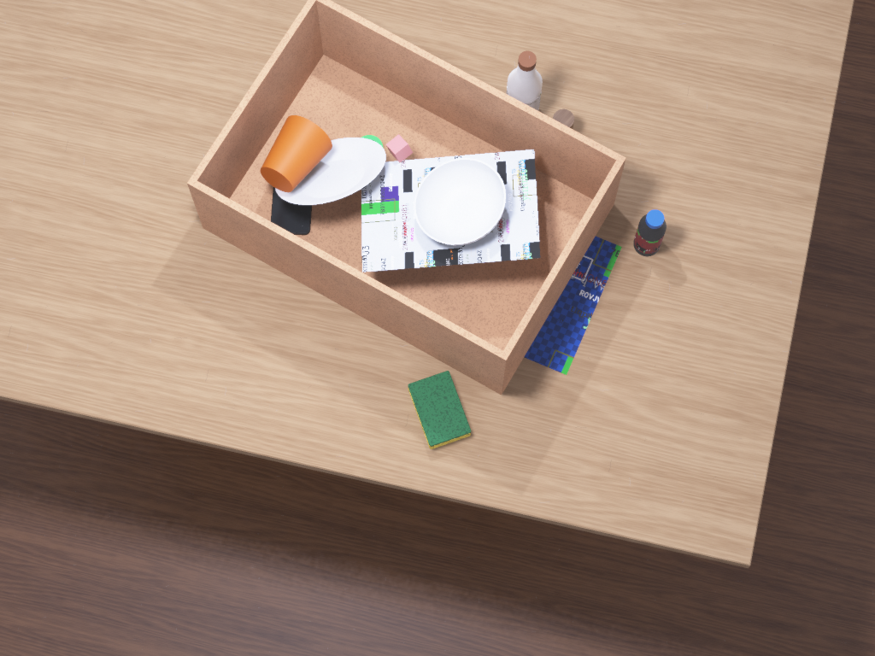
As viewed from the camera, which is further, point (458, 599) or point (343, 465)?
point (458, 599)

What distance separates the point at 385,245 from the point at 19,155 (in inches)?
27.49

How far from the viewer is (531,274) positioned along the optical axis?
3.27m

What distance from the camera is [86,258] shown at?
3.28 meters

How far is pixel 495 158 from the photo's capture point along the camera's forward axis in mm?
3200

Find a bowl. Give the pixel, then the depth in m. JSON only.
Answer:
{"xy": [460, 202], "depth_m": 3.159}

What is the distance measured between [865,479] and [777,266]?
82.6 cm

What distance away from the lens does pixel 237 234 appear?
3201 millimetres

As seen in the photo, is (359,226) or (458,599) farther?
(458,599)

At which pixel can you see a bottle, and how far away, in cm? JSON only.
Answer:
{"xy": [649, 233], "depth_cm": 318.1}

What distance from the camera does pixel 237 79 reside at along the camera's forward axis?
337.4 cm

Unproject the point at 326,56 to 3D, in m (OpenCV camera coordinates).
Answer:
(-0.199, -0.487, 3.383)

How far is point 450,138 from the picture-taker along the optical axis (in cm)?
333.8

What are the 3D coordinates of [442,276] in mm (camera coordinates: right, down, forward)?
(8, -90, 3265)

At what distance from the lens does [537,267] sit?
10.728 ft

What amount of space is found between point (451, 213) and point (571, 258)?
8.50 inches

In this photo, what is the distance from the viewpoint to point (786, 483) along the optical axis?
3915 millimetres

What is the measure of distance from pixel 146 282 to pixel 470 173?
598 mm
